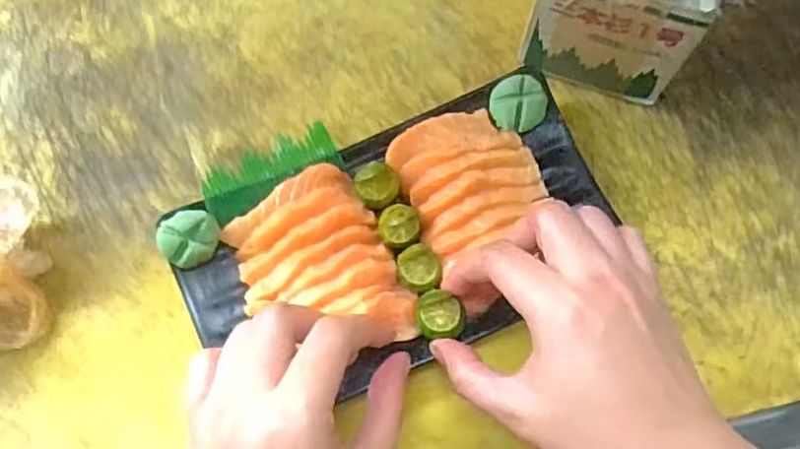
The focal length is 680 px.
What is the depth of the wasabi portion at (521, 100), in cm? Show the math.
Edge pixels: (518, 74), (518, 133)
Physical span: about 3.2 cm
Span in the image = 133 - 74 = 59 px
Depth = focal length * physical span / span in the image = 680 * 3.2 / 59 = 36.9 cm
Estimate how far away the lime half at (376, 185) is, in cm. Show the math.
Edge pixels: (365, 165), (389, 205)
Physical span: about 2.4 cm
Span in the image = sqrt((389 - 365)^2 + (205 - 165)^2) = 47 px
Depth = focal length * physical span / span in the image = 680 * 2.4 / 47 = 34.7 cm
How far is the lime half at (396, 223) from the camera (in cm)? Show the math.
Edge pixels: (399, 202), (399, 249)
Physical span: about 2.4 cm
Span in the image = 249 - 202 = 47 px
Depth = focal length * physical span / span in the image = 680 * 2.4 / 47 = 34.7 cm
